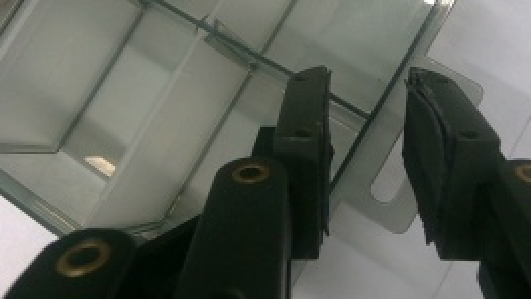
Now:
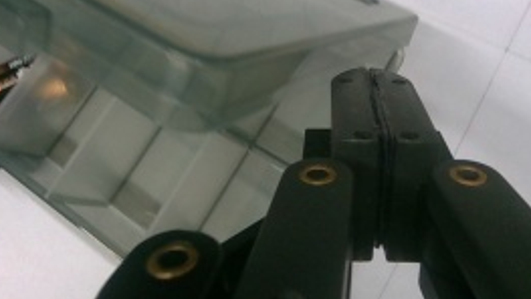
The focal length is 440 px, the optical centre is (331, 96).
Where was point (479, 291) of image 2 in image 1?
on the gripper
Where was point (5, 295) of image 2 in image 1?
out of view
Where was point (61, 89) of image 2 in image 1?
out of view
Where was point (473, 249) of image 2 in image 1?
on the gripper
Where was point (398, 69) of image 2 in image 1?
out of view
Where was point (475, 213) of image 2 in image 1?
on the gripper
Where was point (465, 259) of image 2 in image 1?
on the gripper
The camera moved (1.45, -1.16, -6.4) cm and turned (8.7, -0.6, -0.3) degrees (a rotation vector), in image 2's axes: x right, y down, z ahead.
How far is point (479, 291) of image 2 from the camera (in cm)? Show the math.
Match in image 1: it moves with the camera, so can't triangulate
Depth by eye ≈ 5.7 cm
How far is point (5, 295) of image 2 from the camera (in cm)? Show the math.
Match in image 1: out of view, so can't triangulate
Depth by eye ≈ 21.1 cm
